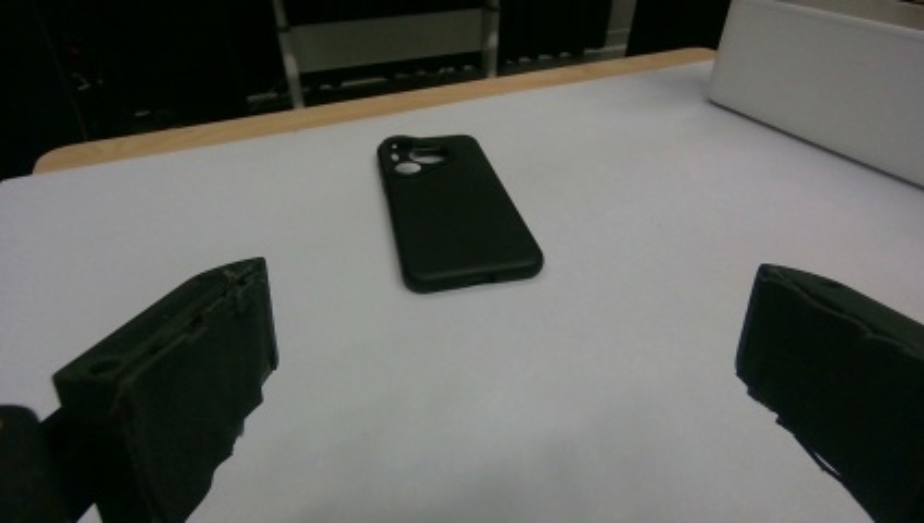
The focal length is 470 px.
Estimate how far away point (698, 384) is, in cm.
20.7
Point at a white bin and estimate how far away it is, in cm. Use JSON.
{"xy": [818, 75], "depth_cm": 36.7}
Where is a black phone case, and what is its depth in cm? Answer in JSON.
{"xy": [458, 212], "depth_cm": 28.7}
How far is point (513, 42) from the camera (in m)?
2.356
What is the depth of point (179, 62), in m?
1.519
